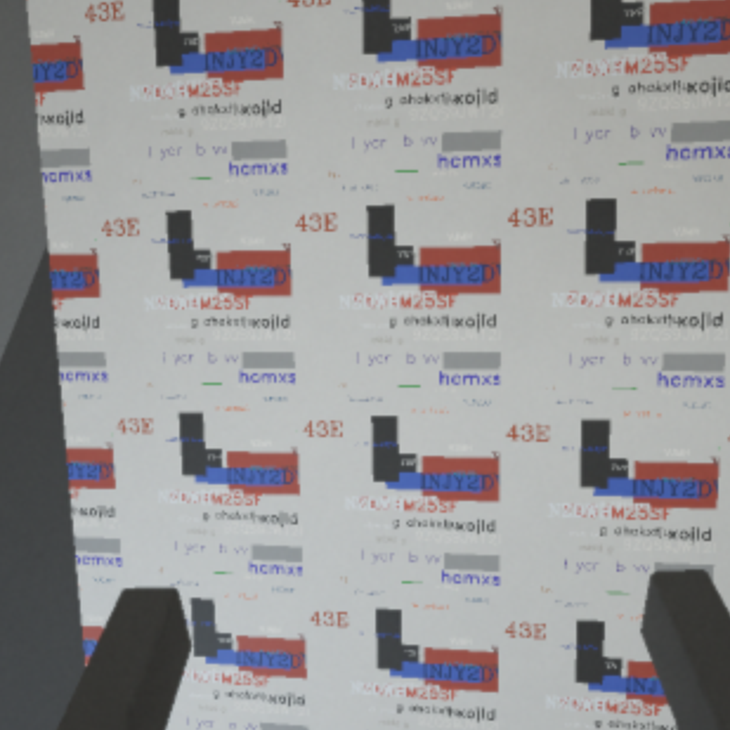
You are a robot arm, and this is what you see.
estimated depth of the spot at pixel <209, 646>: 222 mm
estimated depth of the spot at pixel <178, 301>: 209 mm
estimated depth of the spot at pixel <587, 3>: 176 mm
